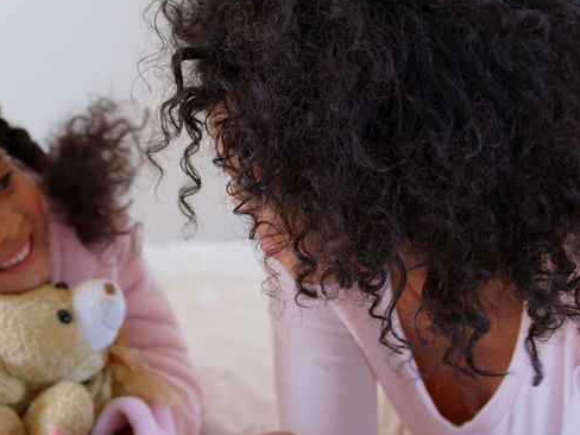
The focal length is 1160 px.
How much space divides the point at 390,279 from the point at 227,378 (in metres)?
0.62

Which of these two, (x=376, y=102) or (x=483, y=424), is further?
(x=483, y=424)

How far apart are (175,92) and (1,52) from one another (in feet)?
6.75

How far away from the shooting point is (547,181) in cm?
72

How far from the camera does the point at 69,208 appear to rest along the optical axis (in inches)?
49.1

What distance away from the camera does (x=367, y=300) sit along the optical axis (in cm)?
81

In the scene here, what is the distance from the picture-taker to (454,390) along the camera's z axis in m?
1.04

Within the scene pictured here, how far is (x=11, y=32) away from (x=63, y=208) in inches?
61.6

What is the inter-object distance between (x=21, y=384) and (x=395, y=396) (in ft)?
1.15

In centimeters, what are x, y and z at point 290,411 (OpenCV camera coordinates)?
(0, 18, 105)

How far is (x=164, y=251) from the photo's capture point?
189 centimetres

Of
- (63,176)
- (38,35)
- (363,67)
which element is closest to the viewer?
(363,67)

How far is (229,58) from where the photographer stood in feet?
2.32

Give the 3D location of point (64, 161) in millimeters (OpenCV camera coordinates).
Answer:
(-253, -64, 1289)

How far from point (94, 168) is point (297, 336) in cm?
38

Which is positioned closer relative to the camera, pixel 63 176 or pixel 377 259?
pixel 377 259

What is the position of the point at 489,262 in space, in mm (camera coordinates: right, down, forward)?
(125, 28, 740)

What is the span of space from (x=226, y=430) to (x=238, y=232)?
1.20 ft

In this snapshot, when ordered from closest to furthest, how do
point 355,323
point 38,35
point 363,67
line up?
point 363,67
point 355,323
point 38,35

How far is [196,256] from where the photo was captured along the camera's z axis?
1870mm

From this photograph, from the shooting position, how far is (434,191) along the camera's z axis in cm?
70

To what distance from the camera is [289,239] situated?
2.45ft

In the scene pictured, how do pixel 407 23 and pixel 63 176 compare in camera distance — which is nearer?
pixel 407 23
